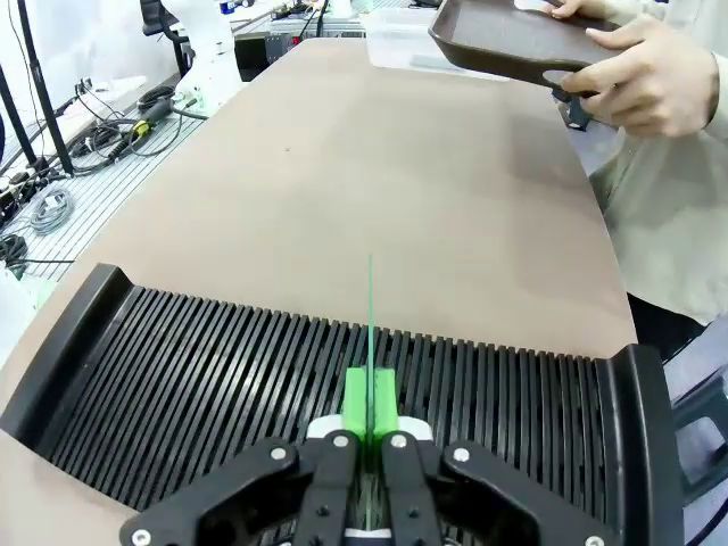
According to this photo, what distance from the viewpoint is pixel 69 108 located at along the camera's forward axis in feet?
3.297

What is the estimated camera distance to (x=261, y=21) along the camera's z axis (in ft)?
5.947

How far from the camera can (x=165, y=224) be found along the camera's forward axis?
1.422 feet

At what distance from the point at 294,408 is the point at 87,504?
175 millimetres

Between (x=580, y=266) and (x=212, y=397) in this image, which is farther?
(x=580, y=266)

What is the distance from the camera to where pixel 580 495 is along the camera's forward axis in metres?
0.212

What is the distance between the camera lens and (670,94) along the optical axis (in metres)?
0.228

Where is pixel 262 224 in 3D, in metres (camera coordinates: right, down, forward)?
(-0.109, -0.064, 0.426)

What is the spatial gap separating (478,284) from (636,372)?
0.534 feet

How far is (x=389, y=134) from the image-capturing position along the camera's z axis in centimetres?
55.3

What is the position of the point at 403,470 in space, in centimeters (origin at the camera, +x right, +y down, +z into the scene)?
(1.0, 4.6, 9.3)

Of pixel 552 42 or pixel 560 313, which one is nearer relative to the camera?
pixel 560 313

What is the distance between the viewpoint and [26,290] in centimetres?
52.0

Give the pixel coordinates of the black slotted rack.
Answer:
(336, 397)

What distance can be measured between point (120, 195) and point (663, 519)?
0.940 meters

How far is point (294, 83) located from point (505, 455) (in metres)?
0.721

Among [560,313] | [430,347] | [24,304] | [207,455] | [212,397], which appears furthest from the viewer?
[24,304]

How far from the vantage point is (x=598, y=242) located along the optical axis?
400 mm
